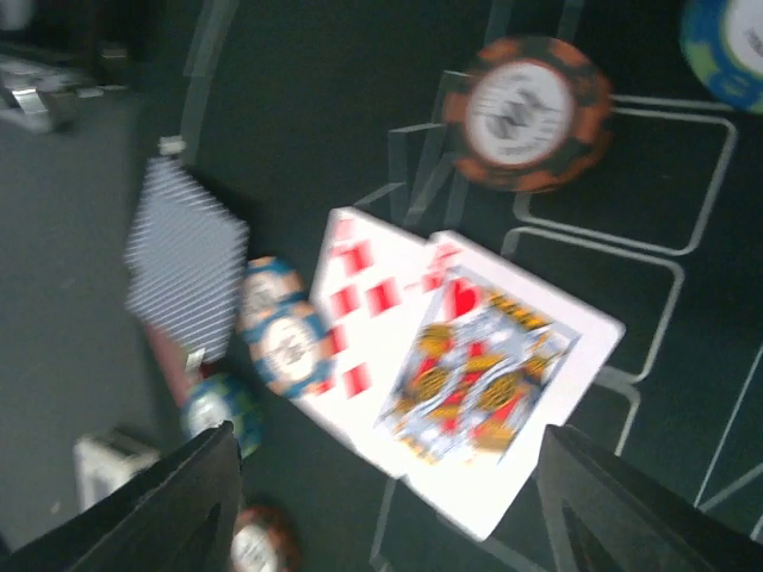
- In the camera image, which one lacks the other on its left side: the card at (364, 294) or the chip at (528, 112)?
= the card
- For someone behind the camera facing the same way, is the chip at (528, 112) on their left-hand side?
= no
